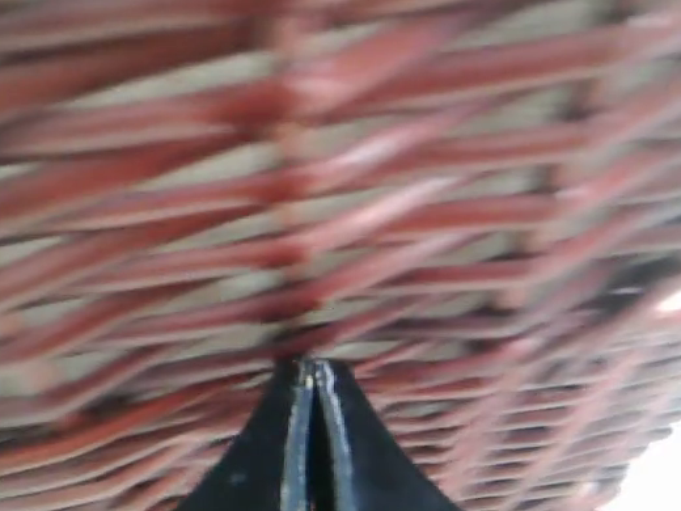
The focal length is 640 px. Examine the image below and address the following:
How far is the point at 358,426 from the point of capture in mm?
92

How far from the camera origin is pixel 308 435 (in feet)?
0.307

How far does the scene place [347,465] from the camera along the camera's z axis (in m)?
0.082

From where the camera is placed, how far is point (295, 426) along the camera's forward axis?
0.091 meters

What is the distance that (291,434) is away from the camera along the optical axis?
0.293 ft

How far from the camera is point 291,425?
0.092 metres
